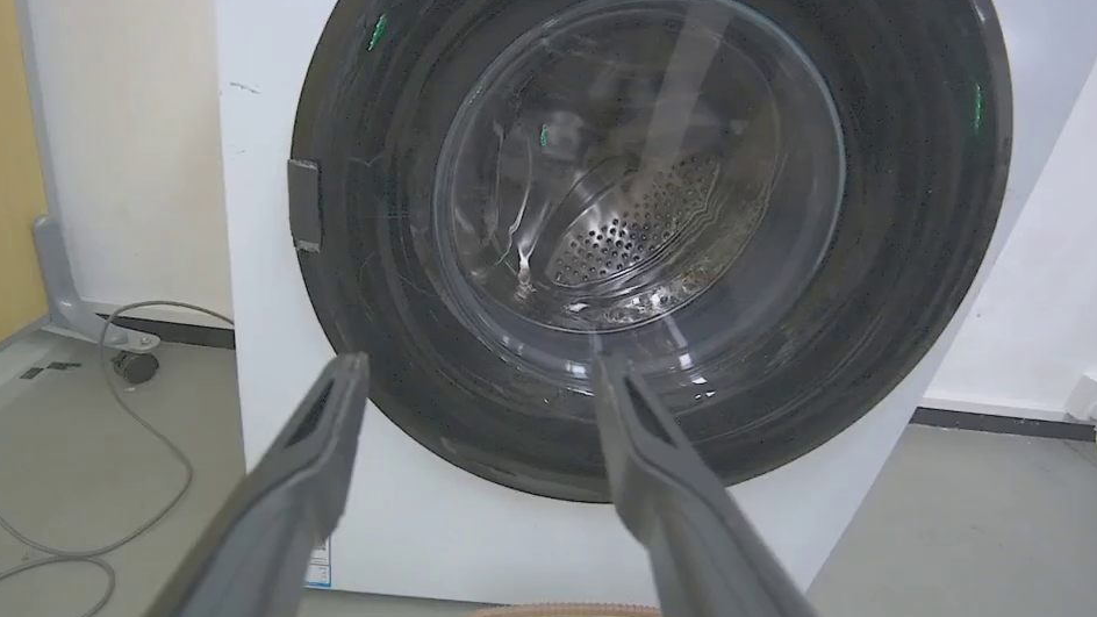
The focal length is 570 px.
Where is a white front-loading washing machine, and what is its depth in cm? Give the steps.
Pixel: (662, 149)
Opposite edges: (231, 267), (987, 267)
Size in pixels = 987 - 231 = 756 px
Physical size ≈ 56.6 cm
Distance from the camera = focal length * physical size / size in pixels = 570 * 56.6 / 756 = 42.7 cm
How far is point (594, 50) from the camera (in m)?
0.400
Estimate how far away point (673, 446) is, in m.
0.080
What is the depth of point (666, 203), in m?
0.476
